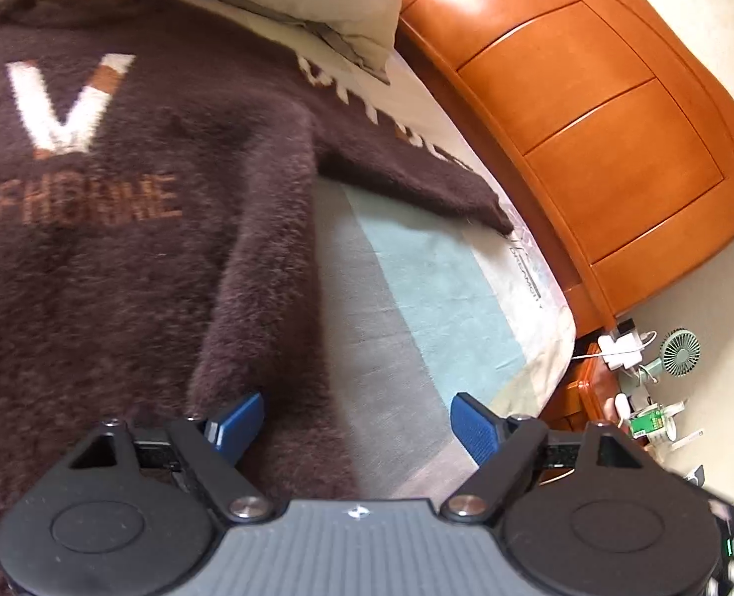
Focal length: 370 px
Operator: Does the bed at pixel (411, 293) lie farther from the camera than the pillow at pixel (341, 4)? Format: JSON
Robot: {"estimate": false}
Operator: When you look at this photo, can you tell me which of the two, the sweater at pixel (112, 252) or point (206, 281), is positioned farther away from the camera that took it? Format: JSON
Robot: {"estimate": "point (206, 281)"}
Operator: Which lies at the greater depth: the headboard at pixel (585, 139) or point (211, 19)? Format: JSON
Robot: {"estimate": "headboard at pixel (585, 139)"}
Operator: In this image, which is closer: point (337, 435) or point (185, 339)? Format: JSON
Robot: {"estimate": "point (185, 339)"}
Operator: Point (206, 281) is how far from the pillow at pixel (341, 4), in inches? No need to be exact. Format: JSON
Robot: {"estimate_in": 20}
